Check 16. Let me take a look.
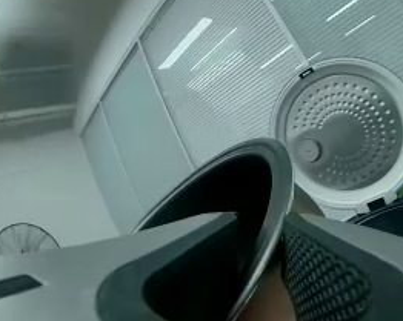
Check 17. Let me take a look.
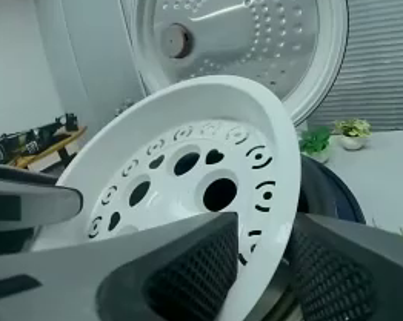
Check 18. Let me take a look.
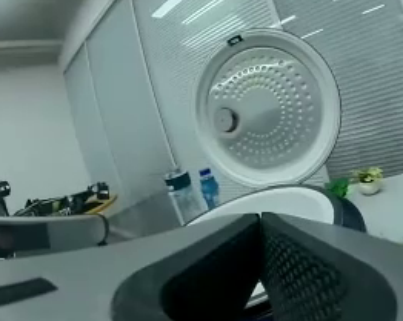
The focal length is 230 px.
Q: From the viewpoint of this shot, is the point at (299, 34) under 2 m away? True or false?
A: true
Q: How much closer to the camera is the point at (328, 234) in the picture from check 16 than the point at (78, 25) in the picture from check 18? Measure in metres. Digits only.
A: 2.30
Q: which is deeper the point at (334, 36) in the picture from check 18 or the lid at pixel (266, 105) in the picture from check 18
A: point at (334, 36) in the picture from check 18
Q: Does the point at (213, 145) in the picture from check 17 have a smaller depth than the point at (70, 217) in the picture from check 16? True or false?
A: true
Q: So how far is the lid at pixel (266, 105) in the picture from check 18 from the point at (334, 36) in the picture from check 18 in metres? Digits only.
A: 0.72
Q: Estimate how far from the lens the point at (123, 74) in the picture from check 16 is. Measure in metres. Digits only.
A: 2.12
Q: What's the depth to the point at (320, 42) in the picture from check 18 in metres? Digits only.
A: 0.81
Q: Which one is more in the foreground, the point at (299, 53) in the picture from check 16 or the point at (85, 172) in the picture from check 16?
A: point at (299, 53) in the picture from check 16
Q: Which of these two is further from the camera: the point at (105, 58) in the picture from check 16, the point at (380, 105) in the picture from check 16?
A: point at (105, 58) in the picture from check 16
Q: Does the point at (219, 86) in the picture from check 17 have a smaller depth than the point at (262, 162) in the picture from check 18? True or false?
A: true
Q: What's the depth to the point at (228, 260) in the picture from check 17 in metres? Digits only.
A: 0.11
